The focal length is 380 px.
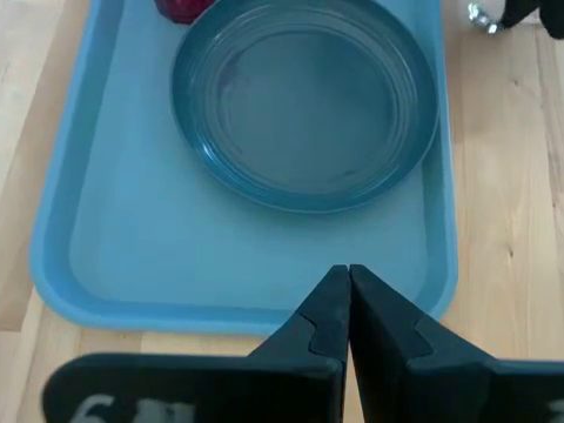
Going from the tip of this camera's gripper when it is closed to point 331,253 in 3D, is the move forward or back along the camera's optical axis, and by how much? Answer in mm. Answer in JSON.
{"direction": "forward", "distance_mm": 230}

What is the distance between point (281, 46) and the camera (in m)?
0.393

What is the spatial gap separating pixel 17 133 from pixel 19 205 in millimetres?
68

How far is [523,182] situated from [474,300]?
137 mm

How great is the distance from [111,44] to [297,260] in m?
0.275

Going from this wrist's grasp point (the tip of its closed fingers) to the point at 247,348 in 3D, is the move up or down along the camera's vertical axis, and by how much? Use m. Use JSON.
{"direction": "down", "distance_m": 0.092}

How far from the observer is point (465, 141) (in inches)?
14.99

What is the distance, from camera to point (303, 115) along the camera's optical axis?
1.226ft

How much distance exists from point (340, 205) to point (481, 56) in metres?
0.252

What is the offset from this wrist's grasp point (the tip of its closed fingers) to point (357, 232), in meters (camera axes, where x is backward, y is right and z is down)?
(-0.237, 0.051, -0.002)

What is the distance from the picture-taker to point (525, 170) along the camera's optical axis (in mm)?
375

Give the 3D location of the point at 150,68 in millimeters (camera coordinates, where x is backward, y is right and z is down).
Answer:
(-379, -126, -138)

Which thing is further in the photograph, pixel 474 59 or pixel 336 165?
pixel 474 59

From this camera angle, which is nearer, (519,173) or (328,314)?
(328,314)

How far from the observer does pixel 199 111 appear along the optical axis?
0.359 meters

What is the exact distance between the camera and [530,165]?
377 millimetres

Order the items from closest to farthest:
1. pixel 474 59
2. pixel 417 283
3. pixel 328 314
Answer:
pixel 328 314
pixel 417 283
pixel 474 59

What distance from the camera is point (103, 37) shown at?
374mm

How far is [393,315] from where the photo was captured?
72 mm

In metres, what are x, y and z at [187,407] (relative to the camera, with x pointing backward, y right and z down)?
(-0.037, -0.009, 0.019)

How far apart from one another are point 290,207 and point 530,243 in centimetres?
24.0

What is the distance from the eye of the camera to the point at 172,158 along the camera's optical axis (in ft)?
1.165

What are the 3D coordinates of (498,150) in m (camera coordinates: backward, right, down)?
(-0.380, 0.227, -0.063)

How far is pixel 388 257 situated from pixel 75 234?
0.888 feet

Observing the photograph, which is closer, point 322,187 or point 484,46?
point 322,187

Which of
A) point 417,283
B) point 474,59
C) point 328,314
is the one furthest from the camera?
point 474,59

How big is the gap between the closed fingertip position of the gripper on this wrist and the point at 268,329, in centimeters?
21.0
